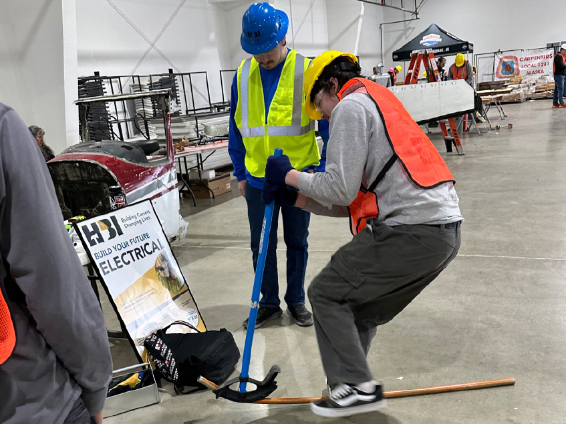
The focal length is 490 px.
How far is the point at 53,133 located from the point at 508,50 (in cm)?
2285

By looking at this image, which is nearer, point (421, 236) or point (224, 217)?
point (421, 236)

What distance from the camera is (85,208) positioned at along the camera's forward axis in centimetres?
423

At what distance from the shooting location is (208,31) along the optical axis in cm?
1301

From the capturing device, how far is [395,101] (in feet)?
7.14

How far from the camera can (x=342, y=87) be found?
221cm

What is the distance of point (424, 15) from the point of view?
25.7 m

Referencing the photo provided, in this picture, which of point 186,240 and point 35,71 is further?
point 35,71

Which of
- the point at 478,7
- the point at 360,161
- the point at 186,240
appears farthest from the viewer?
the point at 478,7

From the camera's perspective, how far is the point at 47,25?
709 centimetres

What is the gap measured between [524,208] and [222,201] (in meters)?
4.40

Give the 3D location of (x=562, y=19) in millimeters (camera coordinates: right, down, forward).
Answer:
(12888, -8892, 22727)

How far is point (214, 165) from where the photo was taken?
1045cm

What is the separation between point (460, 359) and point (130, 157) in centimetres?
314

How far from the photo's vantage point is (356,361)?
211cm

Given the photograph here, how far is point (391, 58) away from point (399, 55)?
427 inches

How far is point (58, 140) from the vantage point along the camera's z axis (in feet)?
24.3

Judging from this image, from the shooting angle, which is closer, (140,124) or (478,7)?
(140,124)

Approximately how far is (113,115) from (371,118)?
8.87 m

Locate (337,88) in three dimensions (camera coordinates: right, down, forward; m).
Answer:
(0.25, -0.56, 2.24)

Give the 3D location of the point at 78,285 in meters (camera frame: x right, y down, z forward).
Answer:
(-0.43, 0.15, 1.02)

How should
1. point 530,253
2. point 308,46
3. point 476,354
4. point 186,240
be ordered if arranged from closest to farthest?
1. point 476,354
2. point 530,253
3. point 186,240
4. point 308,46

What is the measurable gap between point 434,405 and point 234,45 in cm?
1278
